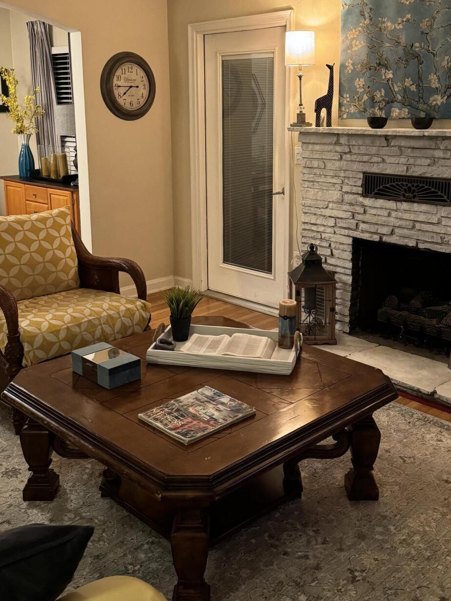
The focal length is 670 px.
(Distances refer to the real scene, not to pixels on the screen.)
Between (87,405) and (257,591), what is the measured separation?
0.82 meters

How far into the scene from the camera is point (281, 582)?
2253 millimetres

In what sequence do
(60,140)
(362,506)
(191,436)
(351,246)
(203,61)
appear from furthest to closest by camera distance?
1. (60,140)
2. (203,61)
3. (351,246)
4. (362,506)
5. (191,436)

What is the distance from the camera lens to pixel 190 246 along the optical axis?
550cm

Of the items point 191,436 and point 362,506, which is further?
point 362,506

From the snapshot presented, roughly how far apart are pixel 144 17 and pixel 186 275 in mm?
2097

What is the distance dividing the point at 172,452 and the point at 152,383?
511 millimetres

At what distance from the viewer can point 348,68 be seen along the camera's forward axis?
399 cm

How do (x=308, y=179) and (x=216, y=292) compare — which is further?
(x=216, y=292)

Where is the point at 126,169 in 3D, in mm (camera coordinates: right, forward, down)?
(-777, 5192, -1034)

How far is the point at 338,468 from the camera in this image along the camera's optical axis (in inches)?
115

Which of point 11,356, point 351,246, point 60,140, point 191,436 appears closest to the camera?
point 191,436

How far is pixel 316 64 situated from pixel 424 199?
1.20m

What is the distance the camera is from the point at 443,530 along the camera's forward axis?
248 centimetres

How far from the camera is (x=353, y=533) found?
2.49 metres

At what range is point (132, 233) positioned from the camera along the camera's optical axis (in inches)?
211

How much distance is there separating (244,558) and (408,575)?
54cm

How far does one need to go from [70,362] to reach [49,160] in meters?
3.69

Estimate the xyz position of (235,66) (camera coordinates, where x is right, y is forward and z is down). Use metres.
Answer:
(0.07, 4.79, -1.73)

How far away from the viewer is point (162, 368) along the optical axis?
2.70m

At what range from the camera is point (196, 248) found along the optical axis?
17.9 feet

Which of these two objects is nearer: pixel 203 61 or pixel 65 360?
pixel 65 360

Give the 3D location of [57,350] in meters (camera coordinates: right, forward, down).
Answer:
(-0.80, 3.24, 0.23)
